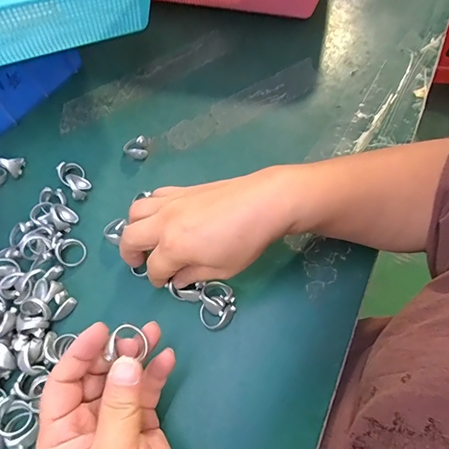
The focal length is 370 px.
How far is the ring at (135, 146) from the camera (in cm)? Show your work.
Edges: (139, 135), (139, 161)
Real span ≈ 2.7 cm
Span in the image = 161 - 135 = 26 px
Distance = focal length · real span / span in the image = 370 · 2.7 / 26 = 38.4 cm
